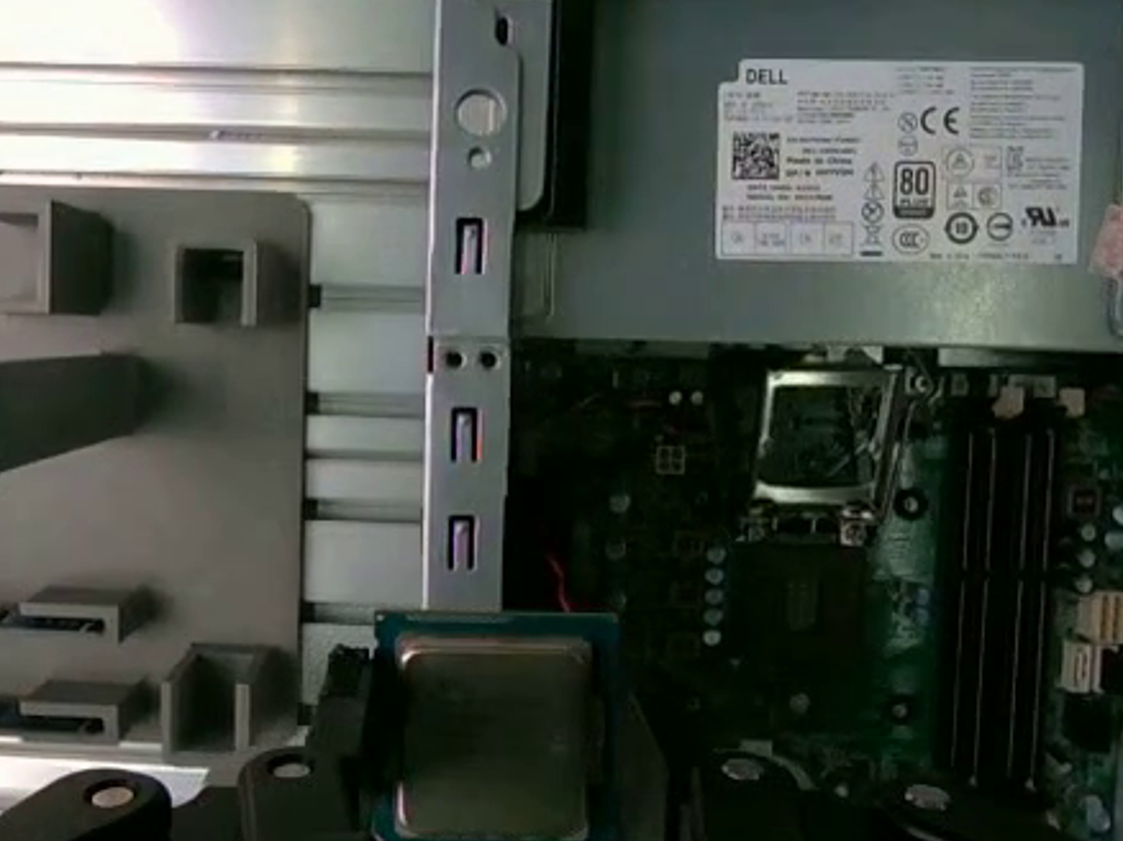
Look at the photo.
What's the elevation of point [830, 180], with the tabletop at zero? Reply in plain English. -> Point [830, 180] is 154 millimeters above the tabletop.
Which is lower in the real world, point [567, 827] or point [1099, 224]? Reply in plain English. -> Of point [567, 827] and point [1099, 224], point [1099, 224] is lower.
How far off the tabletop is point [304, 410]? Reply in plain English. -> Measured up from the tabletop, point [304, 410] is at 0 millimeters.
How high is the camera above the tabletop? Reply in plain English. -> The lens's height over the tabletop is 375 millimeters.
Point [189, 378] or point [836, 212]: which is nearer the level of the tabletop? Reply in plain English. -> Of point [189, 378] and point [836, 212], point [189, 378] is lower.
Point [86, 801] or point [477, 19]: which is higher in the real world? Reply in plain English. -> The one that's higher is point [86, 801].
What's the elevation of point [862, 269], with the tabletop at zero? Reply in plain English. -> Measured up from the tabletop, point [862, 269] is at 153 millimeters.
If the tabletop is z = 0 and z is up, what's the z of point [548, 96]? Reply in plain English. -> Point [548, 96] is 168 millimeters above the tabletop.
